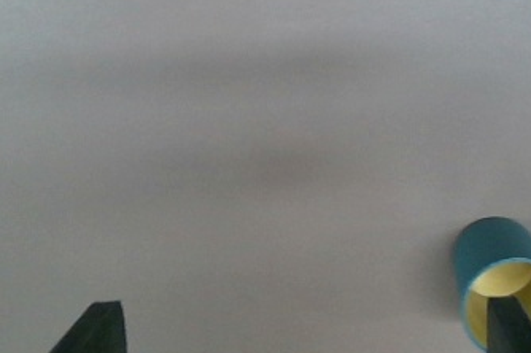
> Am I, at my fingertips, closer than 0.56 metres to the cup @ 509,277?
yes
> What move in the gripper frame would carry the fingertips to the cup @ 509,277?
right by 0.156 metres, then down by 0.149 metres, then forward by 0.356 metres
